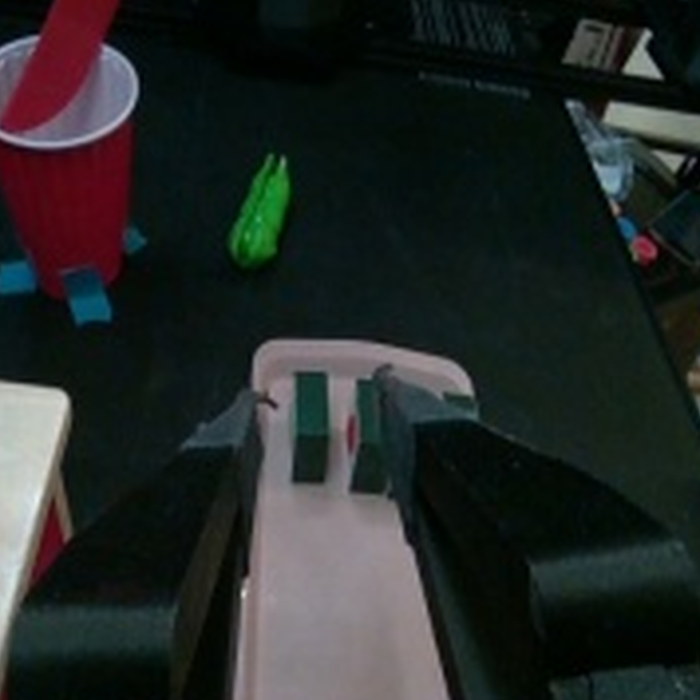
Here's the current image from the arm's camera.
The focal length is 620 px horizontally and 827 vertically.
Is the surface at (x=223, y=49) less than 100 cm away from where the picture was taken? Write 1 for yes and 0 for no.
1
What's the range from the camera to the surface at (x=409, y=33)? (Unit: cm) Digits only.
74.8
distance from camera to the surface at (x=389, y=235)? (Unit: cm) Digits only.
54.6
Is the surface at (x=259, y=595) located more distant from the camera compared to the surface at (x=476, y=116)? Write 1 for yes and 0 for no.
0
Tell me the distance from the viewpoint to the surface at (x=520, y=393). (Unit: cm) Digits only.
47.2
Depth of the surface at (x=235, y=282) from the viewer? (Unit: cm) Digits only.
48.5
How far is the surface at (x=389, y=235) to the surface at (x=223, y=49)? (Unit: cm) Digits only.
27.3
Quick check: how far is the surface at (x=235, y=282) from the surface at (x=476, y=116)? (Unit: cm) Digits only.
33.1
